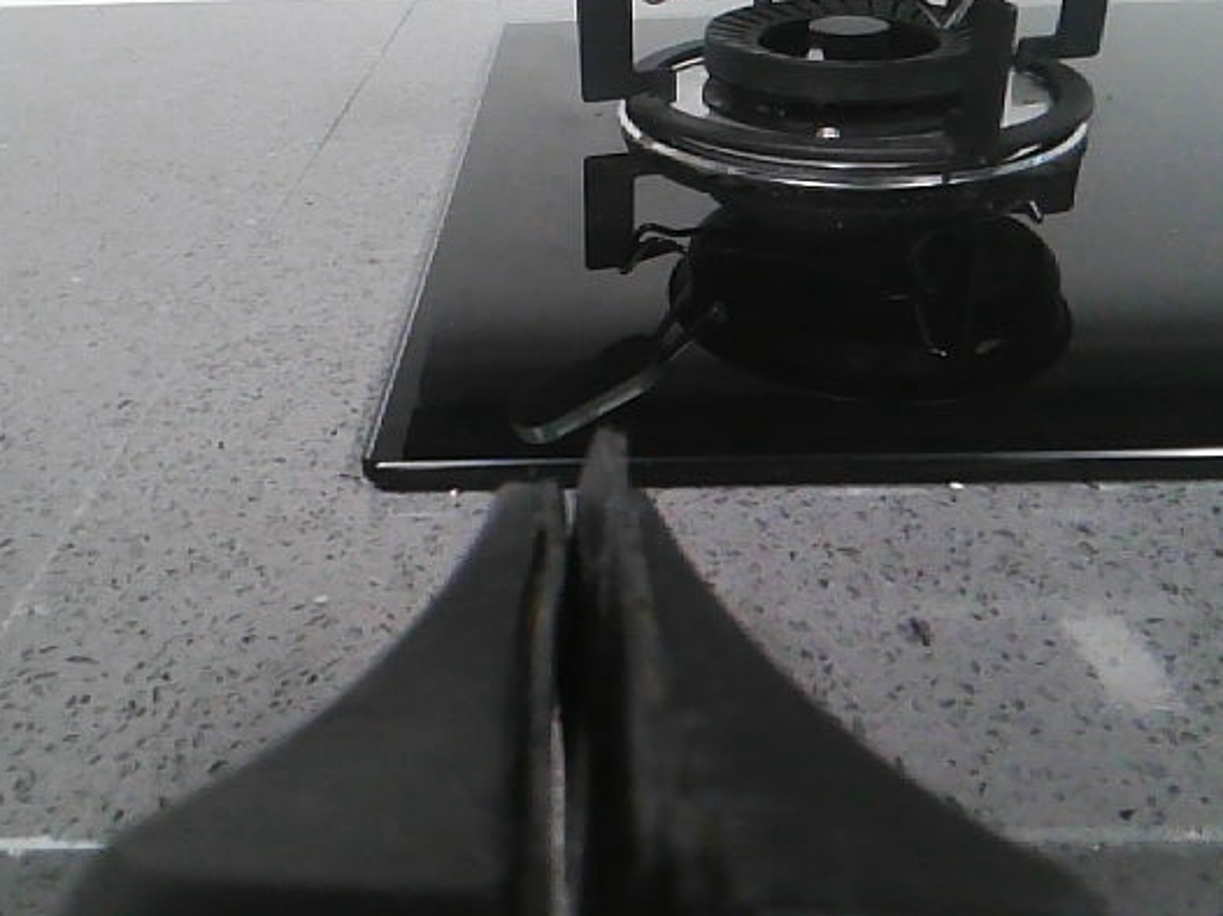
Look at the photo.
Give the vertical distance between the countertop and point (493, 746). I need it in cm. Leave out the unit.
9.1

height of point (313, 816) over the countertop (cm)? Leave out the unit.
9.5

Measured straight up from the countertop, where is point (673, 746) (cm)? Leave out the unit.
8.9

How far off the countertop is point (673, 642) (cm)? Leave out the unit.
8.3

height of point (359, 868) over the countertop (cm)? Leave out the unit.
9.8

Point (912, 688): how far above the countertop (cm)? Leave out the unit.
0.0

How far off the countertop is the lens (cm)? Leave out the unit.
14.5

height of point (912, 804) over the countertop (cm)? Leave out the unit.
9.0

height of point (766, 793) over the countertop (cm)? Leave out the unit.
9.1

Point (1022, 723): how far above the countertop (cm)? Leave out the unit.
0.0

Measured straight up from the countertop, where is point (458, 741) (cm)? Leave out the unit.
9.0

